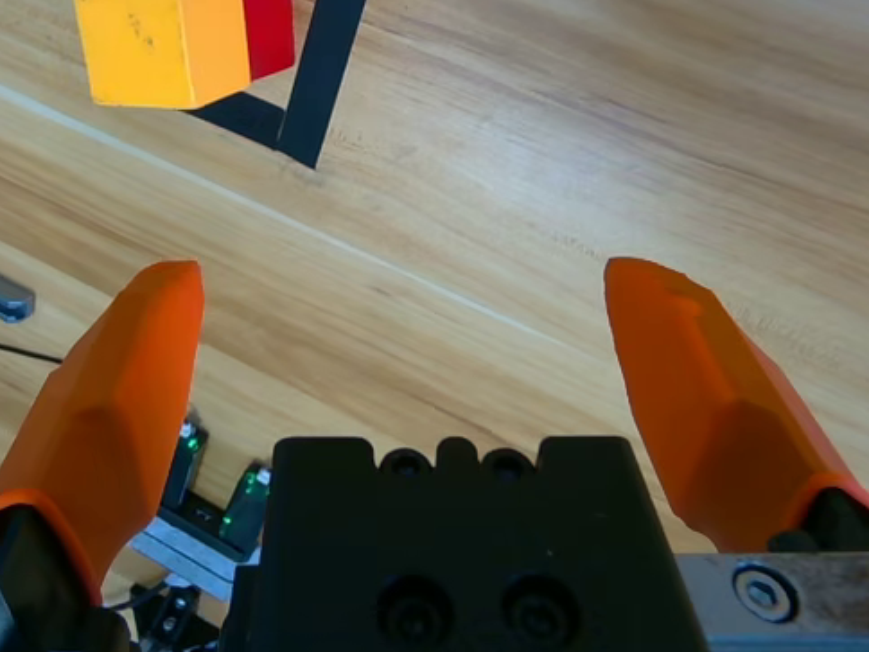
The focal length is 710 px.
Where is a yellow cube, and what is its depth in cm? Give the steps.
Position in the image: (164, 42)
Edges: (83, 50), (246, 38)
Span in pixels = sqrt((246 - 83)^2 + (50 - 38)^2) = 163 px
Actual span: about 5.4 cm
Depth = focal length * actual span / span in pixels = 710 * 5.4 / 163 = 23.5 cm
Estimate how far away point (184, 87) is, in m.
0.22
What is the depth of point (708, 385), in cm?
10.6
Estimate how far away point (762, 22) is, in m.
0.23
